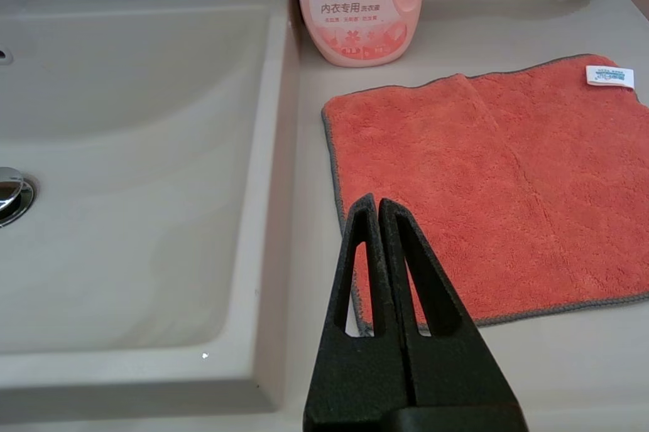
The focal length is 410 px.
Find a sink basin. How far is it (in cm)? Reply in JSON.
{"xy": [121, 96], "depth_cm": 39.0}
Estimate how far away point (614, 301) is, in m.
0.247
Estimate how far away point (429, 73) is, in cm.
36.4
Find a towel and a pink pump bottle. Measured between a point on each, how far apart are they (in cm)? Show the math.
Towel: at (577, 215), depth ≈ 28.0 cm
Pink pump bottle: at (362, 30), depth ≈ 34.1 cm
Gap across the image ≈ 21.7 cm
Depth gap = 34.1 − 28.0 = 6.1 cm
Total distance = √(gap across the image² + depth gap²) = √(21.7² + 6.1²) = 22.5 cm
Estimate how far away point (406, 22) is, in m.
0.340
